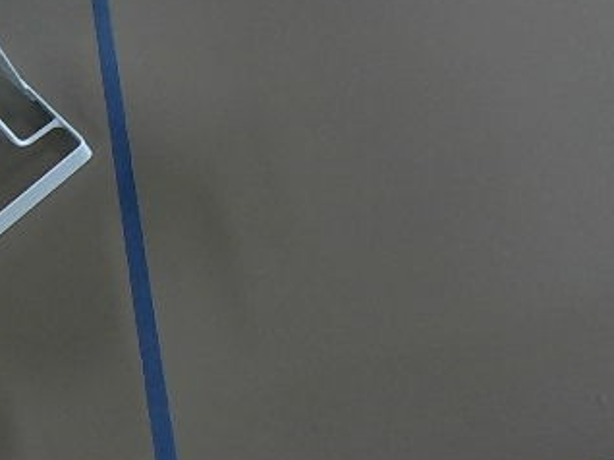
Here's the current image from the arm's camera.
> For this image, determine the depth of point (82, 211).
49.9 centimetres
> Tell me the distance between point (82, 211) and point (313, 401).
16.6 centimetres
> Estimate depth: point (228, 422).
44.2 centimetres
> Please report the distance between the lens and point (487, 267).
45.9 centimetres
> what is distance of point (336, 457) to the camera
42.8 centimetres
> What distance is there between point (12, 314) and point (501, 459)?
25.6 centimetres
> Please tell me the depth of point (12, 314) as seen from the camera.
47.8 centimetres
